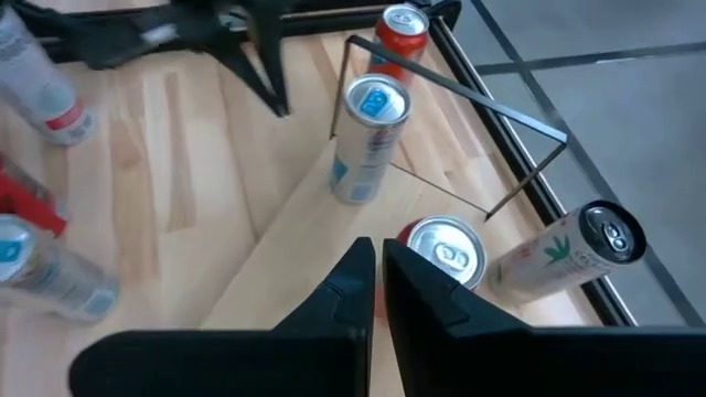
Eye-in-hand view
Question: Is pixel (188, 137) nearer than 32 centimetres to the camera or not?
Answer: No

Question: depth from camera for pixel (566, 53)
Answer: 202.1 centimetres

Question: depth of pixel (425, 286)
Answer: 7.4 centimetres

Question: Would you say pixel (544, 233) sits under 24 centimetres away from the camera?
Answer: No

